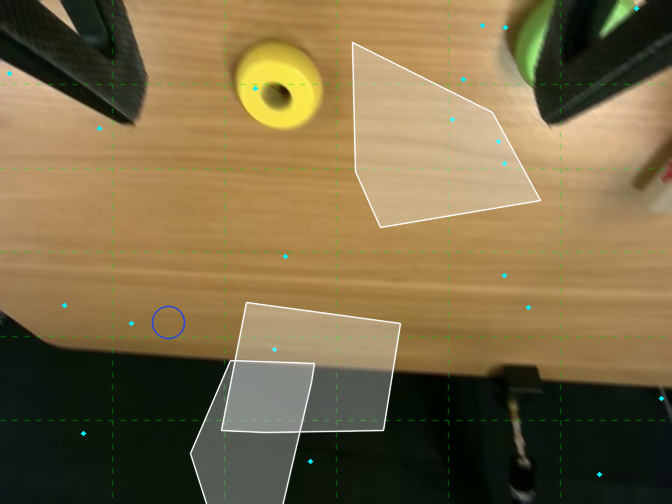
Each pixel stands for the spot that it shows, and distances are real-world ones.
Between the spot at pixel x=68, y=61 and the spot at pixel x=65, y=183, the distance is 12.5 inches.
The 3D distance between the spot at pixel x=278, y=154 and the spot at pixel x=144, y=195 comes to 5.0 inches.
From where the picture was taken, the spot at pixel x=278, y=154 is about 11.4 inches away.
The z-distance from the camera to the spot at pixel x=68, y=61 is 2.7 inches.
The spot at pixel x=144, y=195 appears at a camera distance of 13.2 inches.
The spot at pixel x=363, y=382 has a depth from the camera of 27.6 inches.
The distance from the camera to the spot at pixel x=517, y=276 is 15.3 inches.
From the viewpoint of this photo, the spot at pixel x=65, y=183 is 13.0 inches away.
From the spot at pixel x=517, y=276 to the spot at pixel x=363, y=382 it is 15.5 inches.
